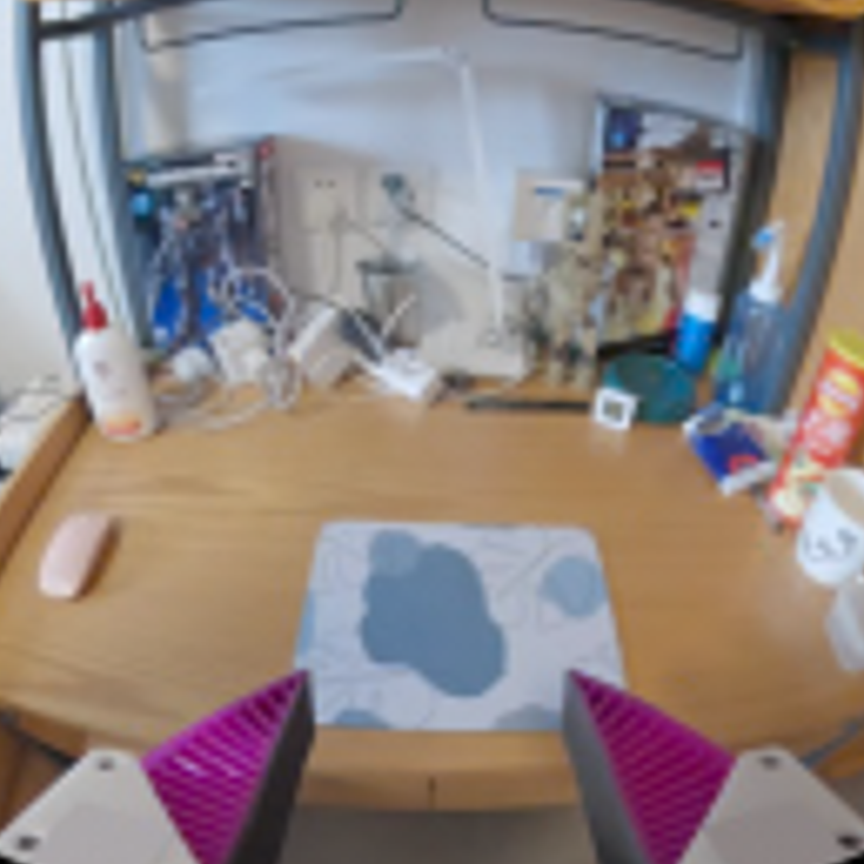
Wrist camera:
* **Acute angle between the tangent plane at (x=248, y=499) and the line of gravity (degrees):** 90
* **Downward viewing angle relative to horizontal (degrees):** 37
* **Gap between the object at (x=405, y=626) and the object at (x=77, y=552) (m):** 0.216
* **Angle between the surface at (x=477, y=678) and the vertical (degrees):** 89
